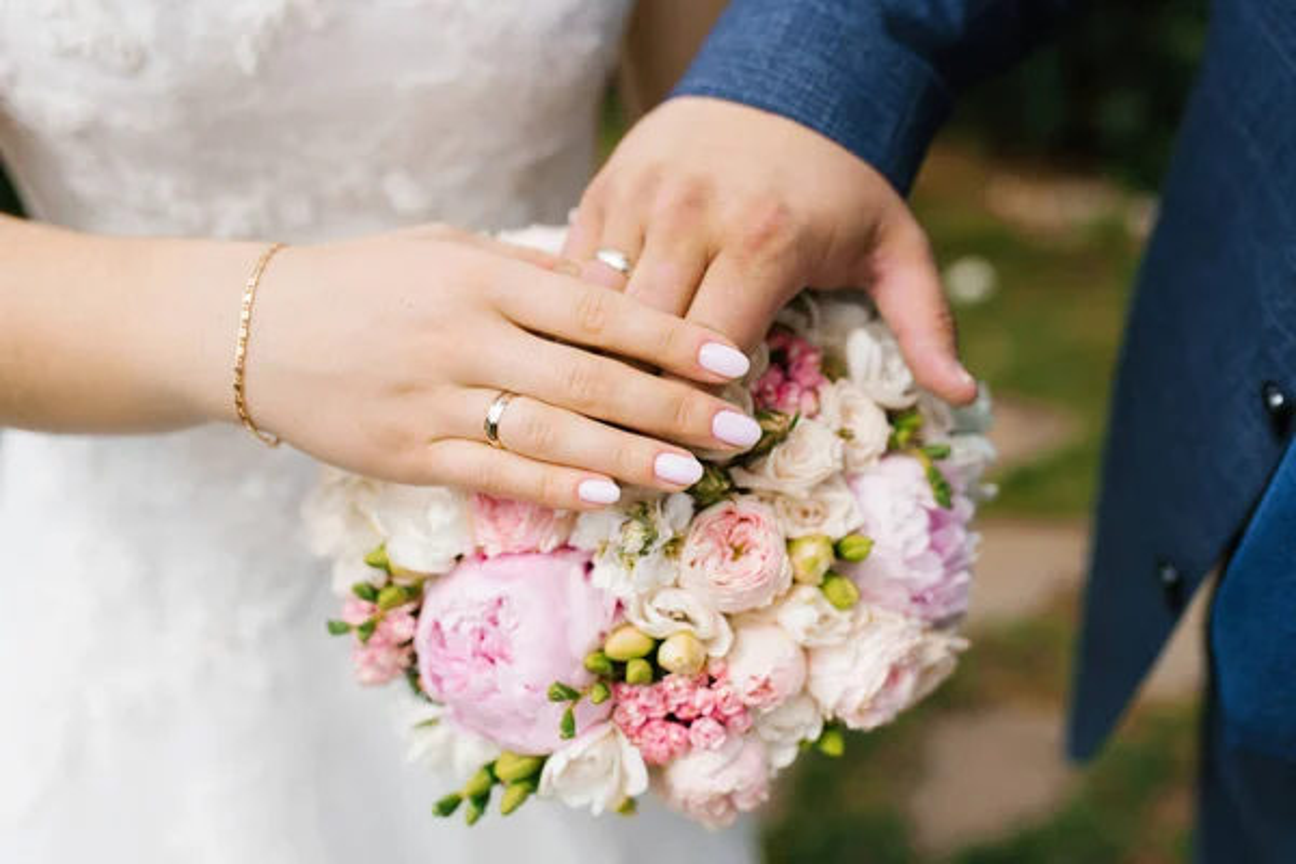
less depth (the spot at pixel column 44, row 551 vs the bridal bouquet): the bridal bouquet
estimated depth of the gold bracelet: 26.9 in
farther object (the spot at pixel column 299, row 694 | the spot at pixel column 182, row 409): the spot at pixel column 299, row 694
lens-to-spot at pixel column 780, row 193 distance: 27.6 in
line length the gold bracelet at column 245, row 348 to the bridal bouquet at column 677, row 592: 6.6 in
range the spot at pixel column 299, row 694 to the spot at pixel column 182, row 409: 6.9 in
